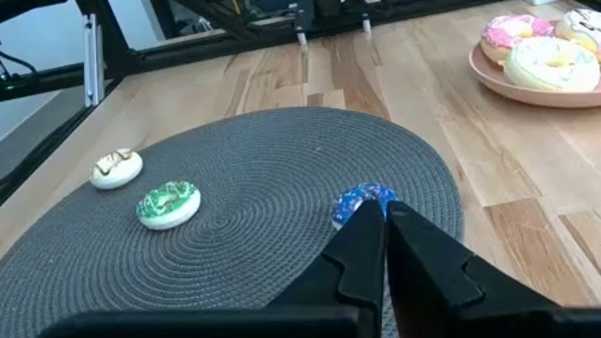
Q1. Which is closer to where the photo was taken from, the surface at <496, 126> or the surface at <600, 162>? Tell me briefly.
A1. Looks like the surface at <600, 162>.

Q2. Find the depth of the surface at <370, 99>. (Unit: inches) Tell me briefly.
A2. About 19.2 inches from the camera.

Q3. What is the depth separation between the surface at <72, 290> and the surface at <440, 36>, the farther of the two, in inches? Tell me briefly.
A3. I'd say 10.1 inches.

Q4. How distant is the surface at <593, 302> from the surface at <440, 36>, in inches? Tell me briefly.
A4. I get 18.1 inches.

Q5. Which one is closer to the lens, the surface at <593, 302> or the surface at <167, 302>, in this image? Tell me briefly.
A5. The surface at <593, 302> is closer.

